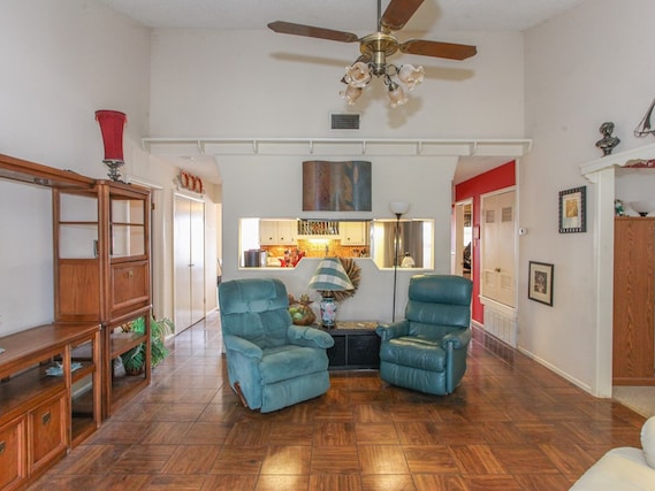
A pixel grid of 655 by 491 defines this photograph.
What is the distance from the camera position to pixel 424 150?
175 inches

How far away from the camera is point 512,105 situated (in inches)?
175

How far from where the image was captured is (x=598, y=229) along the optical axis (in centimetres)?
325

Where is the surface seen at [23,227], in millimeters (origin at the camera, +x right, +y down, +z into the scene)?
(-2176, -132, 2665)

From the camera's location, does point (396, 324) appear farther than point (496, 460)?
Yes

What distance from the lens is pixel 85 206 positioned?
331 centimetres

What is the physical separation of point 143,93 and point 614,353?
576 cm

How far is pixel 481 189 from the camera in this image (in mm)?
5681

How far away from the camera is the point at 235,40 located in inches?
174

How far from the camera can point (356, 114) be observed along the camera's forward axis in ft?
14.5

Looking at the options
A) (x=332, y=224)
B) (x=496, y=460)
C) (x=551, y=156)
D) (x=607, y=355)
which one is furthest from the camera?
(x=332, y=224)

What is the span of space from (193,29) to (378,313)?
4.09 metres

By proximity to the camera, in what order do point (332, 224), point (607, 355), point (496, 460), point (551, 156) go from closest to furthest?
point (496, 460) < point (607, 355) < point (551, 156) < point (332, 224)

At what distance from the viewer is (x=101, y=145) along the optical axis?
356 cm

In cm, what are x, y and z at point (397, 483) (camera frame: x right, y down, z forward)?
(41, 139, 212)

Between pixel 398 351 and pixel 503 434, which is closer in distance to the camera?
pixel 503 434

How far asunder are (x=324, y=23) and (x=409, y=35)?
1027 millimetres

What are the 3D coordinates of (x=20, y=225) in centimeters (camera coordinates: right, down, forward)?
(-218, -14, 264)

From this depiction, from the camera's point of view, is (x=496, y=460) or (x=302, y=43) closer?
(x=496, y=460)

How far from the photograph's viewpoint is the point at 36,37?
2.78 meters

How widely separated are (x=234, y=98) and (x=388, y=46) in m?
2.74

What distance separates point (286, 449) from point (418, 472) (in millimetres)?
879

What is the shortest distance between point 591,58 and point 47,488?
5.29m
